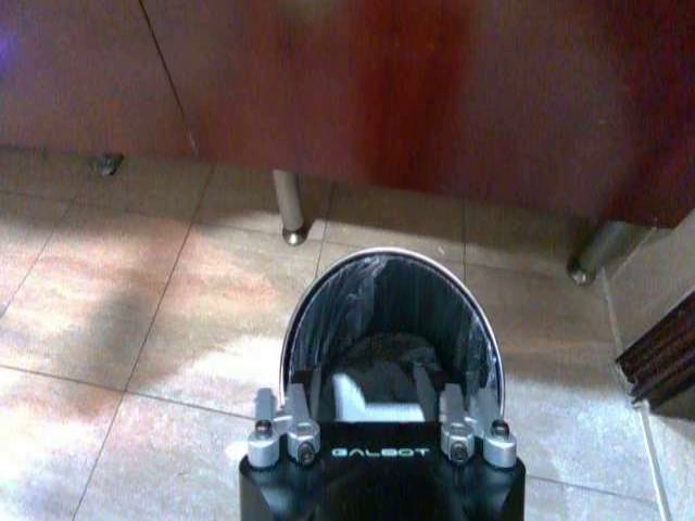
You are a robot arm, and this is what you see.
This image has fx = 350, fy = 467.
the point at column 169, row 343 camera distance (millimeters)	689
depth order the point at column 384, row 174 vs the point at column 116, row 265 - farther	point at column 116, row 265
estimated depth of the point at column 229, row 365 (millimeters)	667
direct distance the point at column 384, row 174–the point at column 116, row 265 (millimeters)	613
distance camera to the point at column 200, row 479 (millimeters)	583
